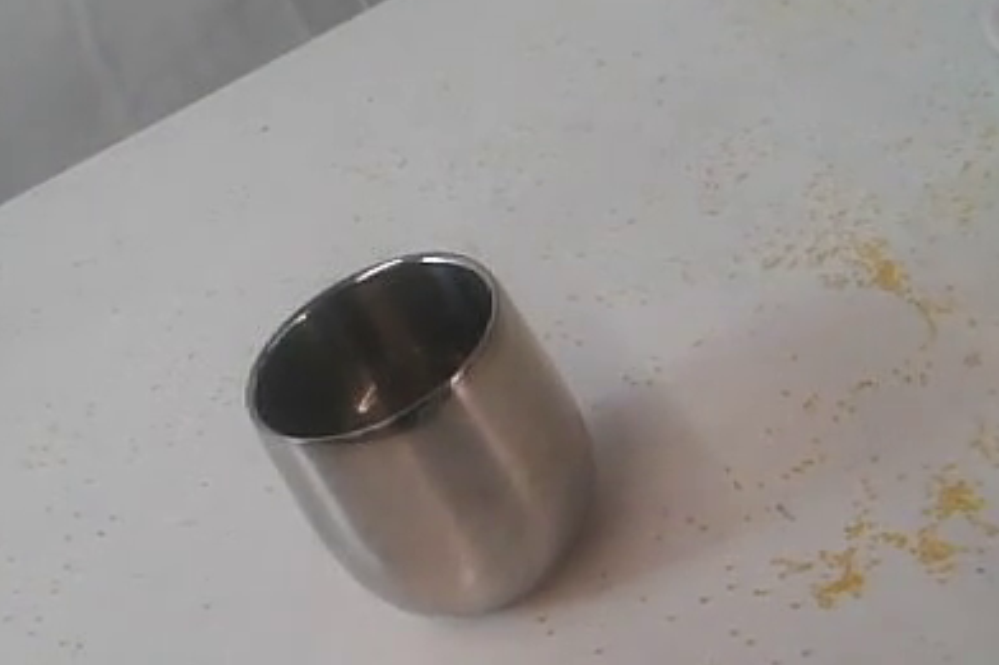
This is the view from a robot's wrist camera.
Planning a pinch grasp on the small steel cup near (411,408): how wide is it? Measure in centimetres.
About 6.9 centimetres, judging by the image.

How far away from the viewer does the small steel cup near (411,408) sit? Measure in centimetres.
About 27.6 centimetres.

